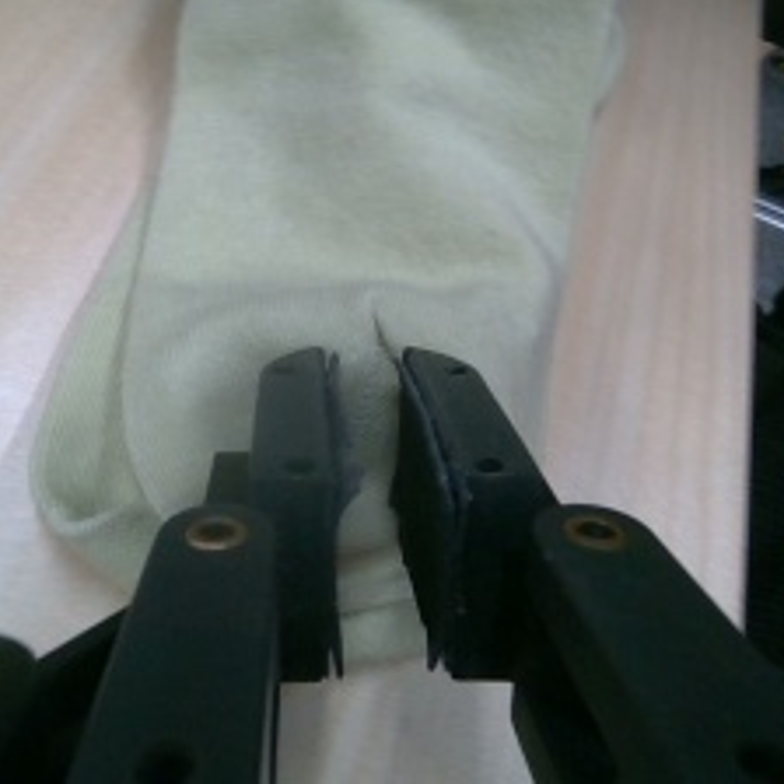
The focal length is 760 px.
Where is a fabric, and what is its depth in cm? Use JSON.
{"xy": [348, 229], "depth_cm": 12.0}
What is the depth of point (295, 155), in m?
0.129
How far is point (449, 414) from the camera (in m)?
0.082
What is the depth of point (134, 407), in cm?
9.5
